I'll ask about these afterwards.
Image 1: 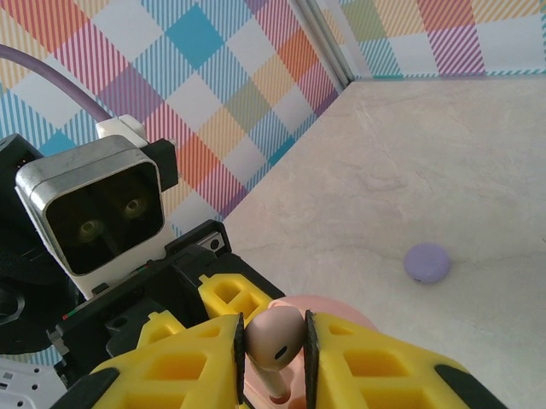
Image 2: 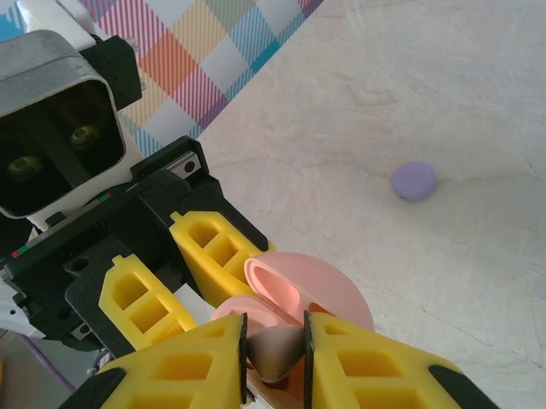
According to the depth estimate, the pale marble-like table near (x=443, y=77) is 18.1 in from the camera.
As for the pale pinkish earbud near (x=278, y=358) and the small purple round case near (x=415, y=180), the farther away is the small purple round case.
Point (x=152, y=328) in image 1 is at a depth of 5.1 in.
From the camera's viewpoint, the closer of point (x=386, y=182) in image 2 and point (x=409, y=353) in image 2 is point (x=409, y=353) in image 2.
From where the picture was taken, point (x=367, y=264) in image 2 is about 15.4 in away.
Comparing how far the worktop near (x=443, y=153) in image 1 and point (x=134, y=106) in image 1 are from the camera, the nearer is the worktop near (x=443, y=153) in image 1.
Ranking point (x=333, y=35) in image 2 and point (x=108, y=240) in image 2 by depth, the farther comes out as point (x=333, y=35) in image 2.
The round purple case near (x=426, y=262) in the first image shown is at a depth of 15.0 in.
